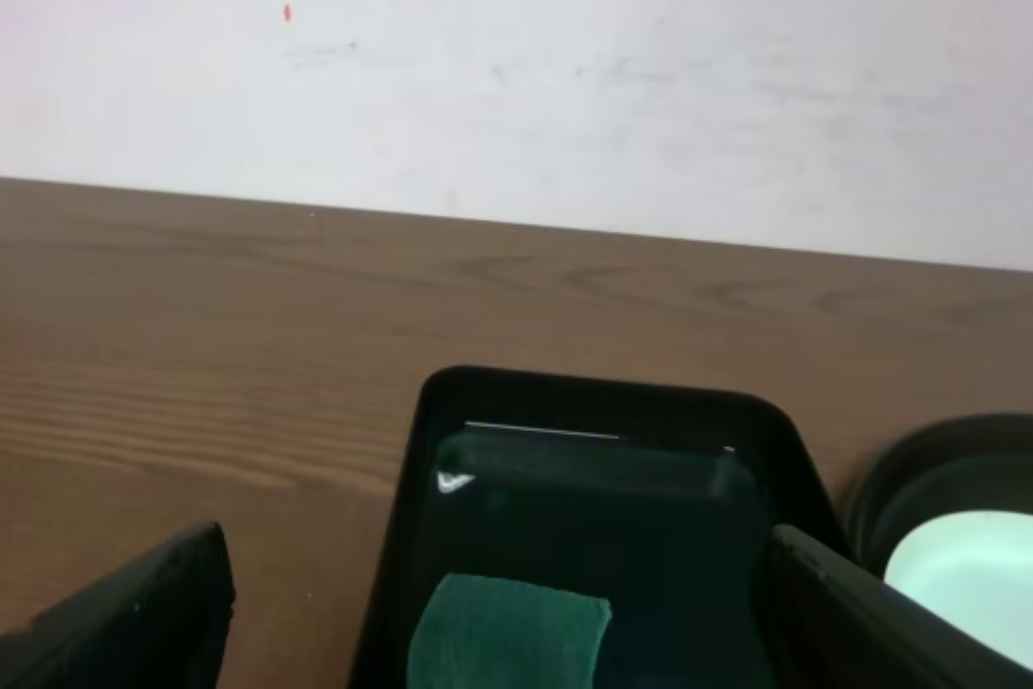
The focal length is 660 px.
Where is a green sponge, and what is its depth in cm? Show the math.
Location: (510, 631)
Endpoints: (415, 631), (605, 631)
Size in pixels = 605 - 415 = 190 px
Actual size ~ 6.8 cm
Depth = focal length * actual size / size in pixels = 660 * 6.8 / 190 = 23.6 cm
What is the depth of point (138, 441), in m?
0.34
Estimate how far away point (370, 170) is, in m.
0.60
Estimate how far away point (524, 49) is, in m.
0.54
